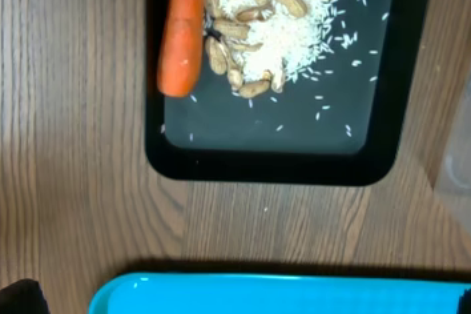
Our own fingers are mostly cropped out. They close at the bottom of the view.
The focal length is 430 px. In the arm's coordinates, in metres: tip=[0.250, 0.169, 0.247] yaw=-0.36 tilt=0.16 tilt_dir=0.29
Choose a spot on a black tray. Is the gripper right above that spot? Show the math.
Black tray: pixel (214, 139)
Where the gripper would land: (212, 79)
Error right in the picture ≈ 0.000 m
Error up in the picture ≈ -0.049 m
Picture right, in the arm's axes = (cos(yaw), sin(yaw)) = (cos(-0.36), sin(-0.36)) = (0.936, -0.352)
Picture up, in the arm's axes = (-sin(yaw), cos(yaw)) = (0.352, 0.936)
Move = error right · picture right + error up · picture up = 0.000 · (0.936, -0.352) + (-0.049) · (0.352, 0.936) = (-0.017, -0.046) m
Target = tip + move = (0.250, 0.169) + (-0.017, -0.046) = (0.233, 0.123) m
Distance to move = √((-0.017)² + (-0.046)²) = 0.049 m
Lined up (within 0.02 m)? 0.049 ≥ 0.02, so no
